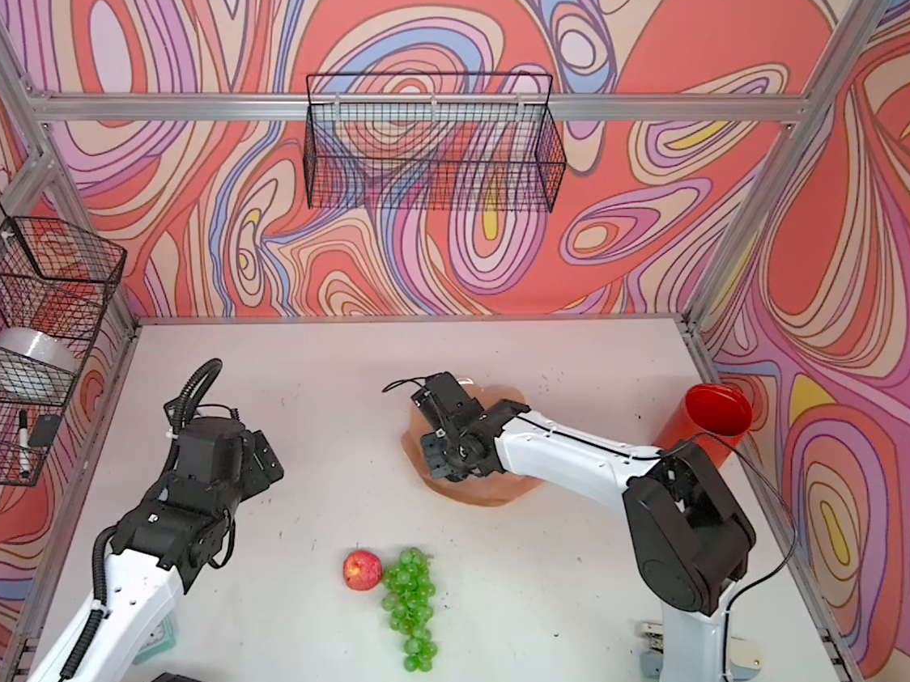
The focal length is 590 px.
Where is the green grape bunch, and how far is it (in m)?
(407, 582), 0.825 m
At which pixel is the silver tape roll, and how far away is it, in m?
(23, 365), 0.712 m
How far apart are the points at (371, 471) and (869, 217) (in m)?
0.822
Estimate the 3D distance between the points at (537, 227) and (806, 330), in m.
0.473
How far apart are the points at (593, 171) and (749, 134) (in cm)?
24.9
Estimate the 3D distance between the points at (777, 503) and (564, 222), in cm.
62.3
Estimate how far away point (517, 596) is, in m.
0.877
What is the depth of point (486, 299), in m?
1.251
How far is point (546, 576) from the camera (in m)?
0.897
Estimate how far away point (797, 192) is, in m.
0.986
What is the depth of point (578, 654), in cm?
82.8
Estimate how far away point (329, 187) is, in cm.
106.9
